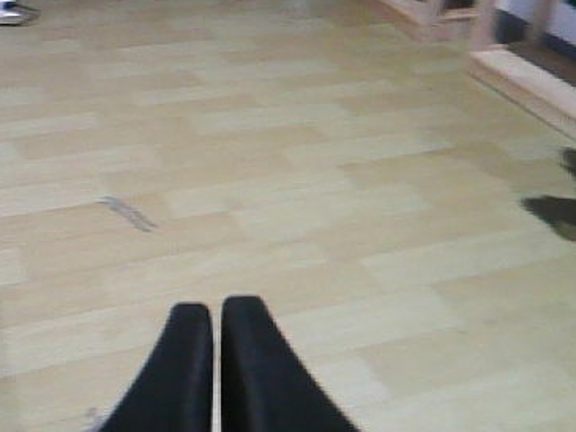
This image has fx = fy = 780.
- Please determine how far apart the point at (352, 125) and the point at (428, 103) are.
Options: 2.3 feet | 0.5 feet | 1.0 feet | 0.2 feet
- 1.0 feet
- Please tell me the depth of the point at (182, 235) as seen from the camera.
Options: 1.4 feet | 5.7 feet | 2.9 feet | 0.7 feet
- 5.7 feet
- Can you tell me which is farther away, the point at (294, 368) or the point at (428, 103)?
Options: the point at (294, 368) | the point at (428, 103)
- the point at (428, 103)
